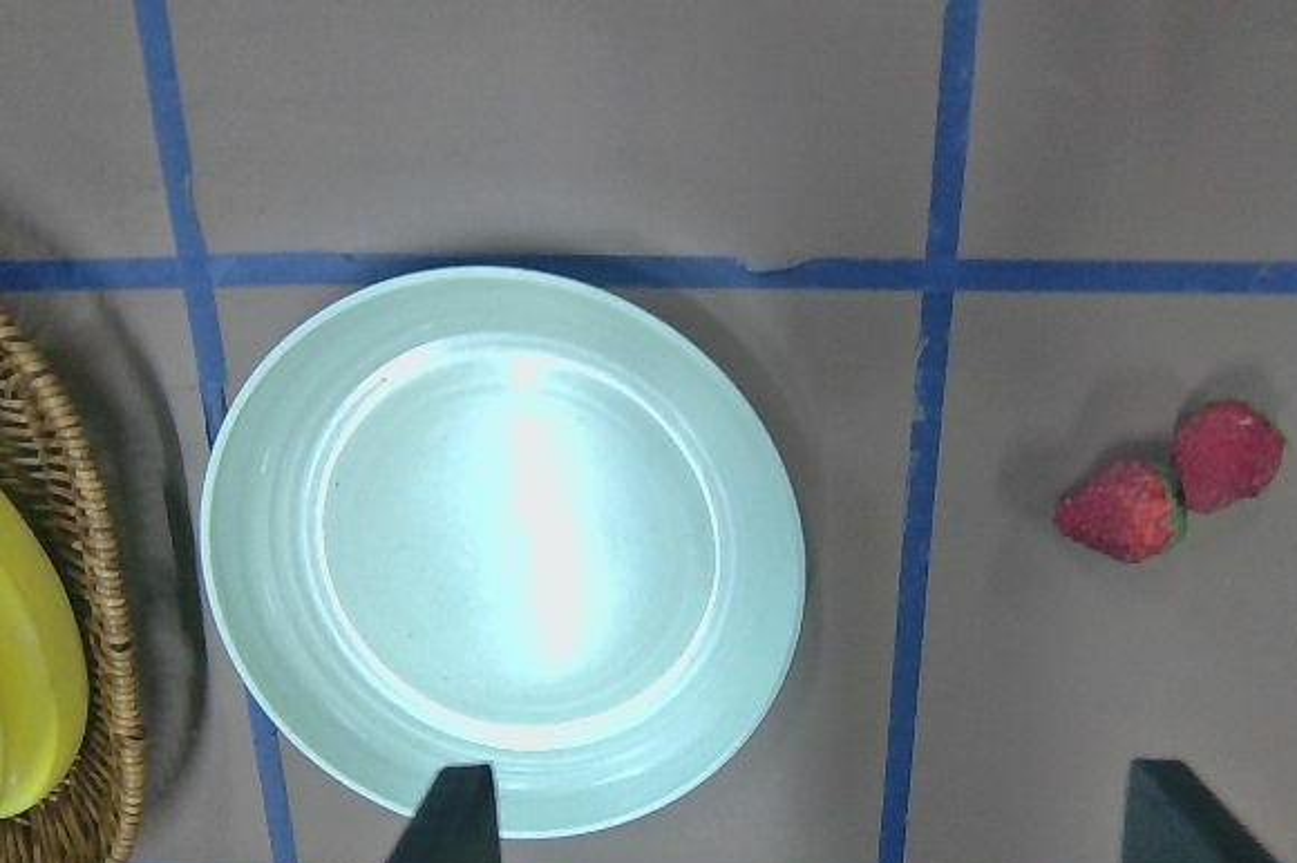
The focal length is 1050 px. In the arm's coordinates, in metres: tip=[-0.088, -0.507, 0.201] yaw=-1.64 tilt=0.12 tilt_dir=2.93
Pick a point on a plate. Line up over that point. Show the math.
Plate: pixel (499, 530)
Spot straight below the gripper: (790, 474)
Offset right in the image ≈ -0.098 m
Offset up in the image ≈ -0.022 m
Image right, in the arm's axes = (cos(yaw), sin(yaw)) = (cos(-1.64), sin(-1.64)) = (-0.069, -0.998)
Image up, in the arm's axes = (-sin(yaw), cos(yaw)) = (0.998, -0.069)
Move = offset right · image right + offset up · image up = -0.098 · (-0.069, -0.998) + (-0.022) · (0.998, -0.069) = (-0.015, 0.099) m
Goal = tip + move = (-0.088, -0.507) + (-0.015, 0.099) = (-0.103, -0.408) m
Distance to move = √((-0.015)² + 0.099²) = 0.100 m
Lined up before moving (within 0.02 m)? 0.100 ≥ 0.02, so no
